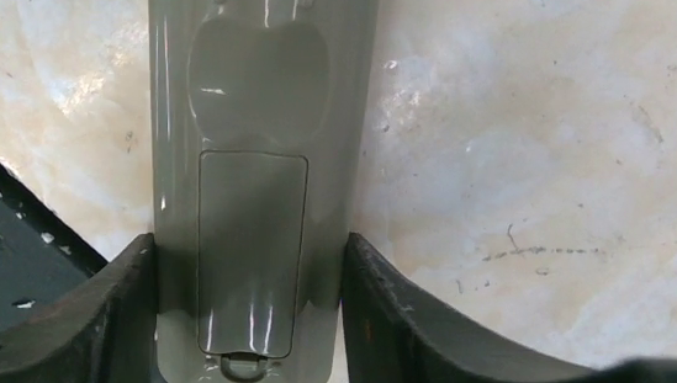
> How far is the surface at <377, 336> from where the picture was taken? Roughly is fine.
8 cm
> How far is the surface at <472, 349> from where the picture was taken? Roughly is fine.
8 cm
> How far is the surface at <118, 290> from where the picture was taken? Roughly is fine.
10 cm
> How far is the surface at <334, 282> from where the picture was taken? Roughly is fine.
11 cm
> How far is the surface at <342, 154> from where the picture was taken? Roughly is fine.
12 cm
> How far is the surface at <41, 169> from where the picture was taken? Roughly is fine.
13 cm
